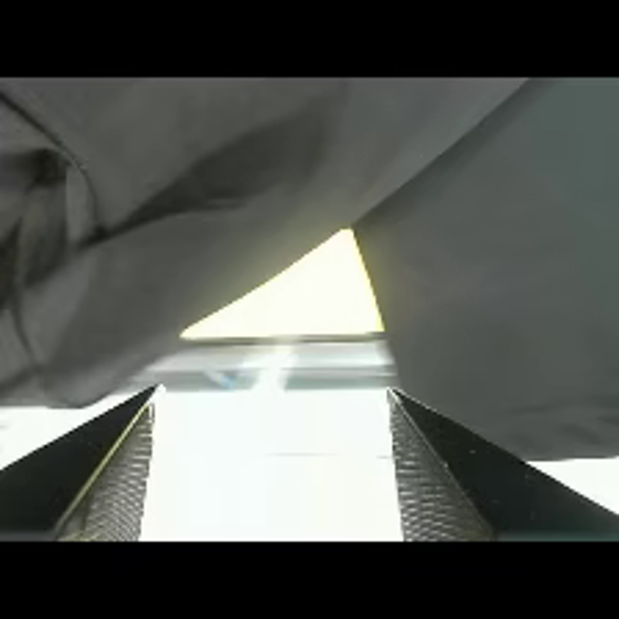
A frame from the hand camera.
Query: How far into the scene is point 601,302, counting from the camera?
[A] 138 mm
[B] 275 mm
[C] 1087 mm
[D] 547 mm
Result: [B] 275 mm
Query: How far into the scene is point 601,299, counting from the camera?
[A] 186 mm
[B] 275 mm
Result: [B] 275 mm
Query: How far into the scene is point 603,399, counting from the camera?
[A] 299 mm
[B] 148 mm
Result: [A] 299 mm
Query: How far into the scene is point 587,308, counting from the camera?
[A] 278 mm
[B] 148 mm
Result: [A] 278 mm
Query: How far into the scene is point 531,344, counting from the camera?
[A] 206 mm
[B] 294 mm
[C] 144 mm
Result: [B] 294 mm
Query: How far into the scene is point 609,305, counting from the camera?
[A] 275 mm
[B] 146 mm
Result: [A] 275 mm
